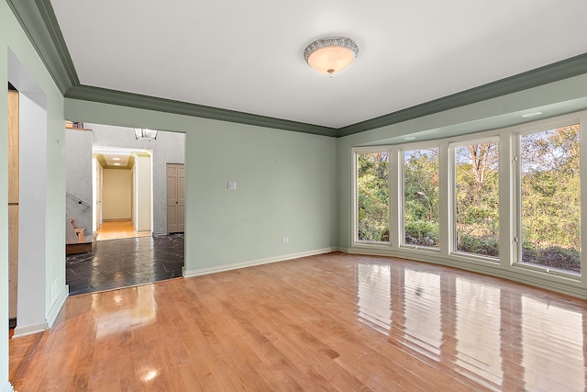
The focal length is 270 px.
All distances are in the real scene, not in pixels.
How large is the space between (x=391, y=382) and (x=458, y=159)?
405cm

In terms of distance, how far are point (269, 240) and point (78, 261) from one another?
3.60 meters

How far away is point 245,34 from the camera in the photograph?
2273 mm

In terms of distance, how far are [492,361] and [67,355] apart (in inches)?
130

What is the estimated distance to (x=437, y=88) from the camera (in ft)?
11.4

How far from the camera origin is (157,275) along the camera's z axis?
4188 mm

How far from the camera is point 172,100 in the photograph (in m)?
3.89

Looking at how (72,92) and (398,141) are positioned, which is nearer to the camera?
(72,92)

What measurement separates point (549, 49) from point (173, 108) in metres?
4.46

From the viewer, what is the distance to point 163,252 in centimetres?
584

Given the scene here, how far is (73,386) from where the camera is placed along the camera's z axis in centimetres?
178

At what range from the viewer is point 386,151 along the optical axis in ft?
17.8

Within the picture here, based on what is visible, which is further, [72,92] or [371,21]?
[72,92]

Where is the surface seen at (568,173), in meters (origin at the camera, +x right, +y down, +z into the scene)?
(3.51, -0.29, 3.40)

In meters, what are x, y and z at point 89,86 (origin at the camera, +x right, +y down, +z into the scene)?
(-2.57, -1.38, 3.35)

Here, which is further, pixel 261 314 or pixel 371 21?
pixel 261 314

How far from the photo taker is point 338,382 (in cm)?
181

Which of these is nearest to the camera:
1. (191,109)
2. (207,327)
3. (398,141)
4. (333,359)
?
(333,359)

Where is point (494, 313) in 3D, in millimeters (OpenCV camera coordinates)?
(2126, 1240, 2807)

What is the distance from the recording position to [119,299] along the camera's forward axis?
3.25 metres

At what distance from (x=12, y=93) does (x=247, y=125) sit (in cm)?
286

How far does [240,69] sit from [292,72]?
0.57m

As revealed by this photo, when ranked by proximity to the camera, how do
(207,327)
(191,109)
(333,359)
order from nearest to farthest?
(333,359), (207,327), (191,109)
